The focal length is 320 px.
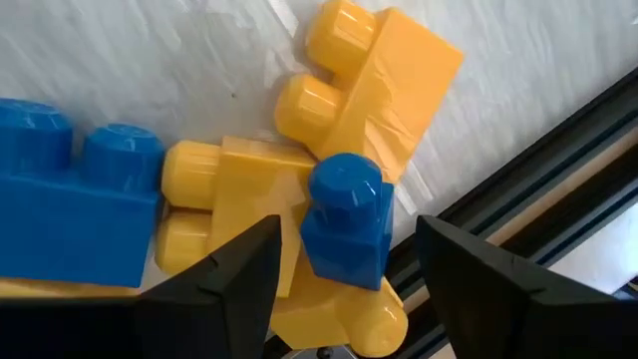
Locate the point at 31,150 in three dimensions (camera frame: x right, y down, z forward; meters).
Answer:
(-0.098, -0.009, 0.109)

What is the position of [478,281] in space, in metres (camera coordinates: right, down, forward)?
(0.035, 0.023, 0.071)

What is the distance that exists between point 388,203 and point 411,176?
0.194 ft

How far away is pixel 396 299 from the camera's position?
0.516 feet

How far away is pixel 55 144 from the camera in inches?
4.45

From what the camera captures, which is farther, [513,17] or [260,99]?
[513,17]

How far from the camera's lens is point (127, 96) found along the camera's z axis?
0.446 feet

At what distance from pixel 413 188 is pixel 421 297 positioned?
78 millimetres

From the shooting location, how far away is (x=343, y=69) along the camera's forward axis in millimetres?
136

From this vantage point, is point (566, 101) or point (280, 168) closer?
point (280, 168)

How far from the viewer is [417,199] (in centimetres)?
19.8

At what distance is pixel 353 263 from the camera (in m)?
0.14

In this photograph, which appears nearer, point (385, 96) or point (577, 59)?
point (385, 96)

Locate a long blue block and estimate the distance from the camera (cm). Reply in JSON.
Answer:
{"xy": [69, 199], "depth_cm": 11.6}

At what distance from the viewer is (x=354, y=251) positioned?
0.14 metres

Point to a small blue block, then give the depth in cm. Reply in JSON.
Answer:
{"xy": [343, 219], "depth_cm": 12.8}

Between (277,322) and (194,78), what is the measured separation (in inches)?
4.98

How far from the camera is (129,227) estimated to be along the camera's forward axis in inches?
4.94

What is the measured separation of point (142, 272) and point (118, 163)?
4.7cm
